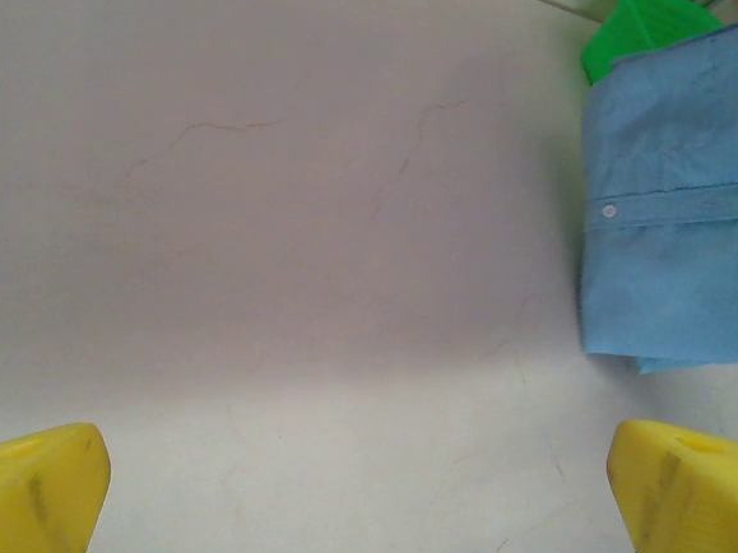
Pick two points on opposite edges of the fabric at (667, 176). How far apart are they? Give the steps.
Actual size ≈ 28.0 cm
Edge pixels: (667, 50), (667, 368)
Size in the image = 368 - 50 = 318 px
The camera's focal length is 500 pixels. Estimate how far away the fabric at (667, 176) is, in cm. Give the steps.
Depth = focal length · actual size / size in the image = 500 · 28.0 / 318 = 44.0 cm
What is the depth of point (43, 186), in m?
0.302
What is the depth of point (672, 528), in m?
0.077
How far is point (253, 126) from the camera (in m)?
0.391
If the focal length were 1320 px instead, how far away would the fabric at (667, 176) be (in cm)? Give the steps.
Depth = focal length · actual size / size in the image = 1320 · 28.0 / 318 = 116.2 cm
